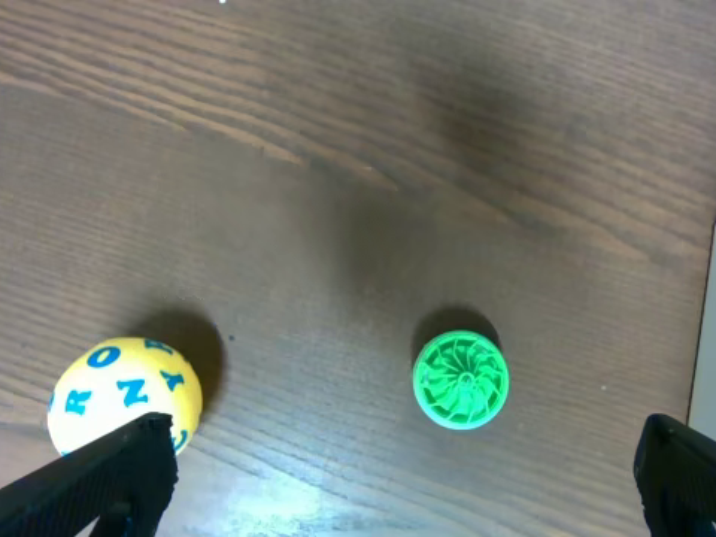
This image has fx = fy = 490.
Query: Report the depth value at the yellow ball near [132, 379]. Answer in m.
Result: 0.216 meters.
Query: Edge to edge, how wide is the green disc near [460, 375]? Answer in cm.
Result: 5.1 centimeters.
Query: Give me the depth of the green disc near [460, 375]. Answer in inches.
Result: 10.1 inches.
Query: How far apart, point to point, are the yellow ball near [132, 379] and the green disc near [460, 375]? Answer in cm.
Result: 15.7 centimeters.
